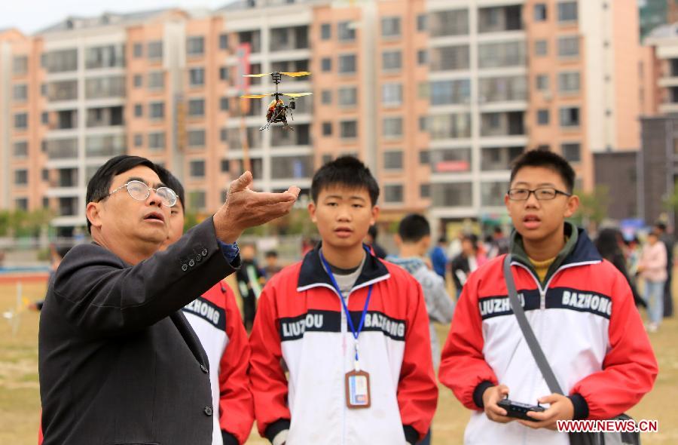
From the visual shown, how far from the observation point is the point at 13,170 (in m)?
66.6

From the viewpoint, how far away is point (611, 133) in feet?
186

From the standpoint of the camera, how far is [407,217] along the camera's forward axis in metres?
7.20

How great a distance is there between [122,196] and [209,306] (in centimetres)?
136

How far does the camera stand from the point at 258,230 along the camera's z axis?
143ft

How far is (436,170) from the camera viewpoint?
184ft

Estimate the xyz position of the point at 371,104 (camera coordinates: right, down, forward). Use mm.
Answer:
(2146, -7720, 56938)

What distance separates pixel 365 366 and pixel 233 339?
25.4 inches

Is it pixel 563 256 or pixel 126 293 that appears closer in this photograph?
pixel 126 293

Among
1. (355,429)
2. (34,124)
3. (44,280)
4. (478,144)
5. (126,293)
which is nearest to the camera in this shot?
(126,293)

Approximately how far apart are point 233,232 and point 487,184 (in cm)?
5320

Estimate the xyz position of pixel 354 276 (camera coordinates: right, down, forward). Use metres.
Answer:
(0.07, 0.26, 4.20)

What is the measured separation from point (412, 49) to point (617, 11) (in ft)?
46.3

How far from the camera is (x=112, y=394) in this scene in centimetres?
252

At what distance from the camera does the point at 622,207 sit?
57969 mm

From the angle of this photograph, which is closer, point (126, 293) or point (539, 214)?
point (126, 293)

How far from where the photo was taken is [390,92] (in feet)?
185

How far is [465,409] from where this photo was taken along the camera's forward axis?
28.9 ft

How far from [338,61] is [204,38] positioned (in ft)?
31.1

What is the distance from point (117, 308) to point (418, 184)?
5417cm

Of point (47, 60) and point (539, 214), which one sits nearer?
point (539, 214)

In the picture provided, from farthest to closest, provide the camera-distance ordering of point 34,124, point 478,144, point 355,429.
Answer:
point 34,124 → point 478,144 → point 355,429

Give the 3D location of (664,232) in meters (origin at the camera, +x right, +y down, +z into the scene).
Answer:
(6.00, 0.19, 16.00)
